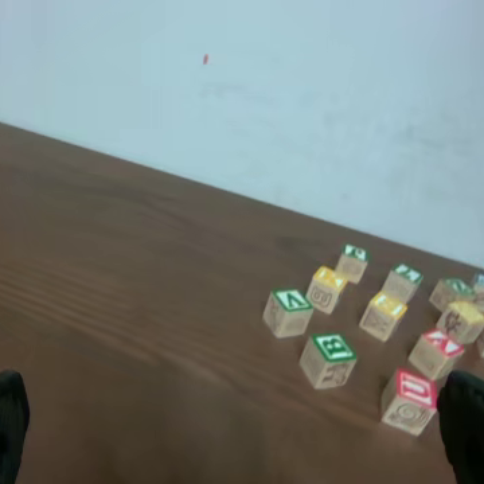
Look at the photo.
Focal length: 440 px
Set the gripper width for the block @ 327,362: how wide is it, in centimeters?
About 3.9cm across.
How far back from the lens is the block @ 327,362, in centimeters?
That's 32.8cm.
